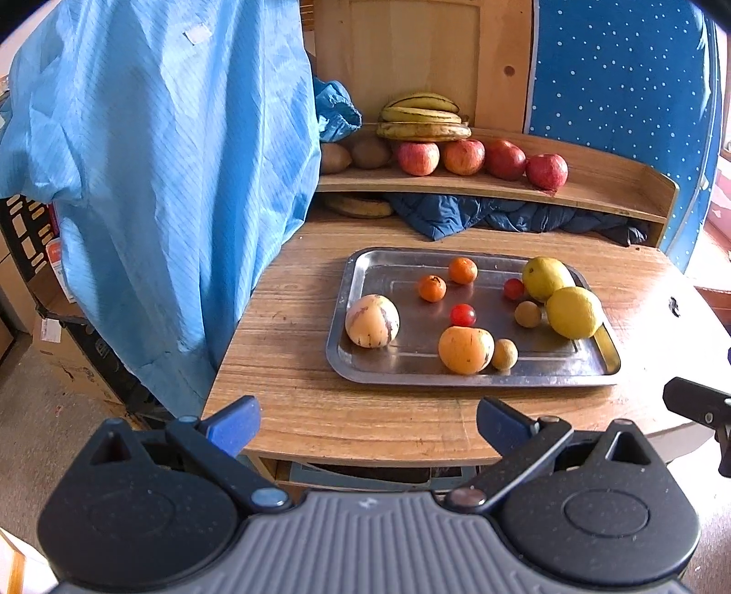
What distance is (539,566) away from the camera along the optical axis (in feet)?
0.128

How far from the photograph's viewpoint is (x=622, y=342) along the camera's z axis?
1.010 ft

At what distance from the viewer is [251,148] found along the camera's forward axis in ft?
1.018

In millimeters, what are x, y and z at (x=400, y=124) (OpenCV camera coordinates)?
(45, -273, 427)

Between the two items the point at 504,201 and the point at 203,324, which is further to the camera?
the point at 504,201

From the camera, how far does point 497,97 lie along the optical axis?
0.441 metres

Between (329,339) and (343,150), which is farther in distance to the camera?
(343,150)

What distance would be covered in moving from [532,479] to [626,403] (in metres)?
0.282

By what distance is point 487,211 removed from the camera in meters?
0.469

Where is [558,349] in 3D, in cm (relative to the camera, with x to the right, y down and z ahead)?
(19.3, 3.4, 30.5)

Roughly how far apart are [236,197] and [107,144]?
15.8cm

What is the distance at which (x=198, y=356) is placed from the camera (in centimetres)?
35.5

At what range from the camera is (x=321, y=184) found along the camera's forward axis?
456mm

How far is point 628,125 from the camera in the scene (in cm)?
41.6

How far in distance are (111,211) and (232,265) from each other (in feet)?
0.495

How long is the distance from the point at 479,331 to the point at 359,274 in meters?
0.169

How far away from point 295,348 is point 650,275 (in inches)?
21.13

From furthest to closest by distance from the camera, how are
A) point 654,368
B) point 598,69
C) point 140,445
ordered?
point 598,69, point 654,368, point 140,445

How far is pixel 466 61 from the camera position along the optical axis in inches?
16.10

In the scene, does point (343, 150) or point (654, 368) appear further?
point (343, 150)

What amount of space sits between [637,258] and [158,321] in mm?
716

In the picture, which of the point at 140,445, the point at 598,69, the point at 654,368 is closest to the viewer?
the point at 140,445

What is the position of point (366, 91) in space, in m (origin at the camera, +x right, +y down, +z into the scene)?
(-0.005, -0.365, 0.461)
